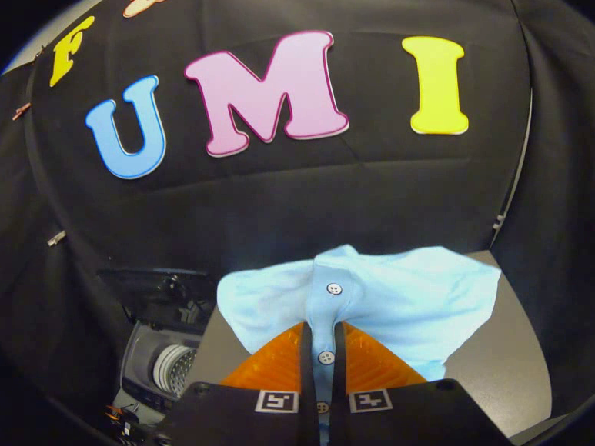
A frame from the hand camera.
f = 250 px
From where this photo was taken, how far away is the point at [162, 366]? Report lengths in cm. Reply in plain English. Answer: The distance between the lens and the point at [162, 366] is 53.4cm.
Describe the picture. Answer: A gripper with orange fingers is at a light blue buttoned garment on a grey table, in front of a black cloth backdrop with colorful letters.
How far back is pixel [235, 168] relative to pixel [271, 82], as seen by the camera? Report lengths in cm. Reply in plain English. Answer: Pixel [235, 168] is farther from the camera than pixel [271, 82] by 13.0cm.
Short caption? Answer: Gripper holding a light blue garment
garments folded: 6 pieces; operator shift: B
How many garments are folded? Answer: 6 pieces have been folded.
Compute the depth of the grey table at [504, 374] in camera coordinates. Report lengths in cm. Reply in plain English. Answer: The z-distance from the camera to the grey table at [504, 374] is 12.6cm.
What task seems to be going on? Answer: The gripper seems to be handling or folding a light blue buttoned garment on a table.
